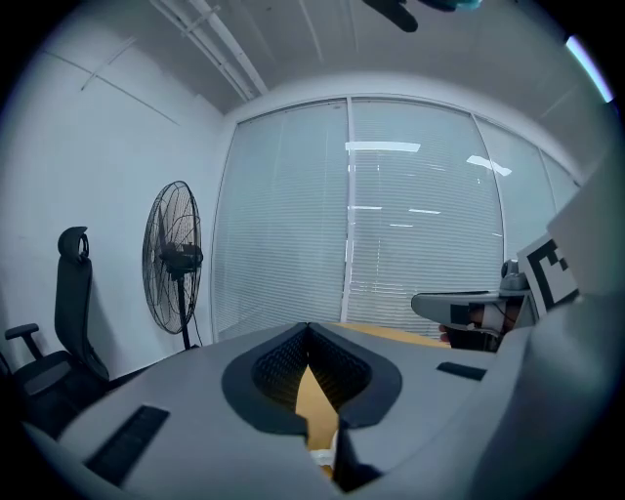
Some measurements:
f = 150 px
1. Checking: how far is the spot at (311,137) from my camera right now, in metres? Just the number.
0.963
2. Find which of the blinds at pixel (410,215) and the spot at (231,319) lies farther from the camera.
spot at (231,319)
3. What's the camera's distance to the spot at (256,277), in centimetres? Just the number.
102.0
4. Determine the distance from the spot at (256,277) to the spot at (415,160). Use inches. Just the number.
54.0
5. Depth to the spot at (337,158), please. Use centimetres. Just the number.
90.5
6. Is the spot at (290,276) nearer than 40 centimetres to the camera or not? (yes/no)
No.
